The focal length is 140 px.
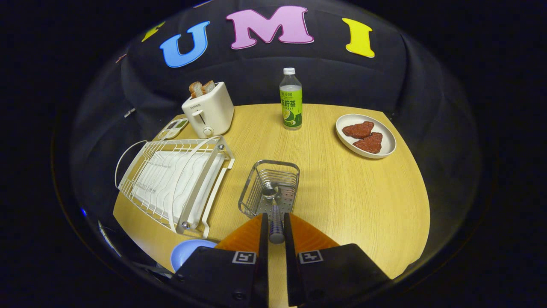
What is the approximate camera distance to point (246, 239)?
0.292 feet

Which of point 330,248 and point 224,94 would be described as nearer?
point 330,248

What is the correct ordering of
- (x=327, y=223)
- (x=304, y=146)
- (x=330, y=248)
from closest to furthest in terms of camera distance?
(x=330, y=248), (x=327, y=223), (x=304, y=146)

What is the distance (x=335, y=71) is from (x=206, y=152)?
2.098 ft

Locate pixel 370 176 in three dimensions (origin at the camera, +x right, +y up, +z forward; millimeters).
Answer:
(216, -45, 271)

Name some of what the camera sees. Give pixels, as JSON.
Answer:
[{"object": "slim metal spoon", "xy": [274, 212]}, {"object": "wire basket", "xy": [256, 188]}]

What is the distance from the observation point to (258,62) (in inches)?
18.22

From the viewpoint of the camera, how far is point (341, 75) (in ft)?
1.542

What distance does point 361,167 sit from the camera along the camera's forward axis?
293 millimetres

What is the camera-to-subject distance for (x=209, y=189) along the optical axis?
0.282 metres

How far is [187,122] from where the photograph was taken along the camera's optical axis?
55.9cm

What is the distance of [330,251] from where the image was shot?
6.3cm

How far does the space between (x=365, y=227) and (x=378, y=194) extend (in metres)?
0.089

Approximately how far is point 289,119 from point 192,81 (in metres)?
0.610

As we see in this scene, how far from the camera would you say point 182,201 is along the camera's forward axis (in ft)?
0.897

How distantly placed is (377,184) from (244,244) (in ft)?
0.993

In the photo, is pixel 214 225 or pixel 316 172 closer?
pixel 214 225

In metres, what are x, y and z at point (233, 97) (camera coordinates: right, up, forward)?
(-0.222, 0.362, 0.621)
